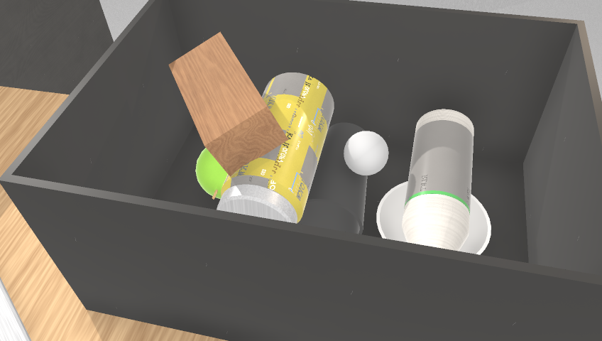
### The ball at (365, 153) is how far from the camera (centimeters)? A rough figure will do. Spell it out.
forty-five centimetres

### Guess how far the block at (226, 105) is from the lens. I need it in centimeters. A rough figure will do. Spell it out.
forty-one centimetres

### From the camera, how far is point (373, 282) (centimeters)? A rough figure will do. Spell it out.
thirty-two centimetres

